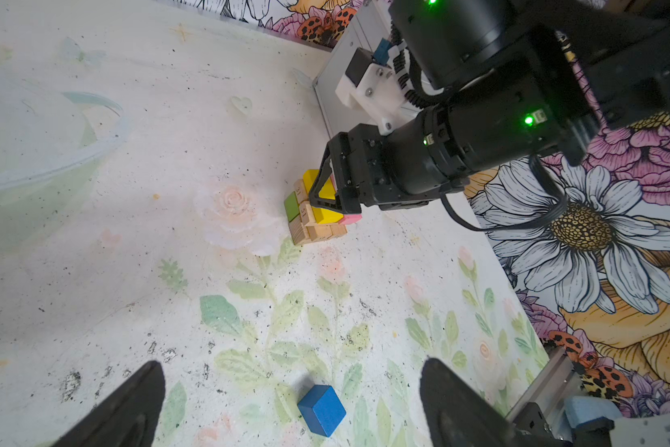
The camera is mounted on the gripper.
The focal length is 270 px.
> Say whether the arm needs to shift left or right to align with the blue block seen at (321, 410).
Right
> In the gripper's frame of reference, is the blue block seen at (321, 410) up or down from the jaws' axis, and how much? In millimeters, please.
183 mm down
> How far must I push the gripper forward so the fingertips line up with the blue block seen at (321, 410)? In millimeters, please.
98 mm
